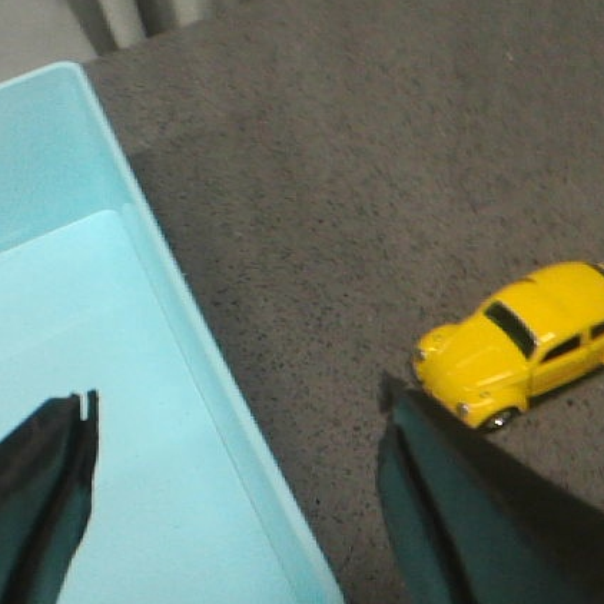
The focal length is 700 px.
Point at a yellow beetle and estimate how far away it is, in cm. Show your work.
Pixel: (576, 317)
Edges: (508, 287), (560, 385)
Span in pixels = sqrt((560 - 508)**2 + (385 - 287)**2) = 111 px
True span ~ 4.6 cm
Distance from the camera = focal length * true span / span in pixels = 700 * 4.6 / 111 = 29.0 cm
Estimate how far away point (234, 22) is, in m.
0.566
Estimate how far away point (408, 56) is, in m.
0.488
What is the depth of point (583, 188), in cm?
37.8
